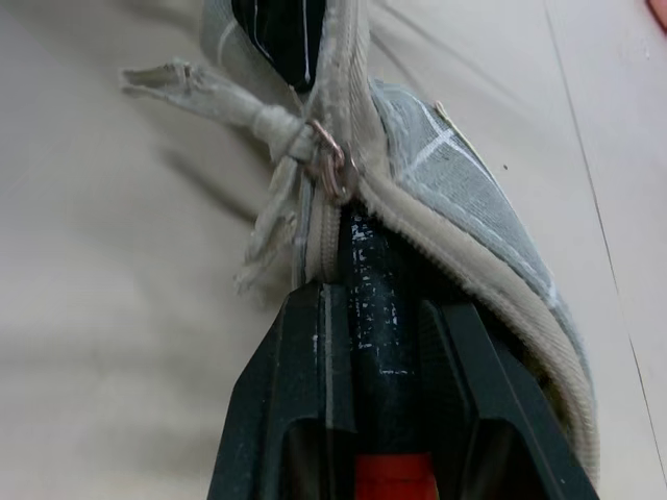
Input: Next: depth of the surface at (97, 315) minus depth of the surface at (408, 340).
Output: 49 millimetres
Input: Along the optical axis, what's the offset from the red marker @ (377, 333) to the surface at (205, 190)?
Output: 79 millimetres
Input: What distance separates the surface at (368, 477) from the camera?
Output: 69 millimetres
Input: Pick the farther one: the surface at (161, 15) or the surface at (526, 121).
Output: the surface at (526, 121)
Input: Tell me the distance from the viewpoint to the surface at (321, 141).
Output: 89 millimetres
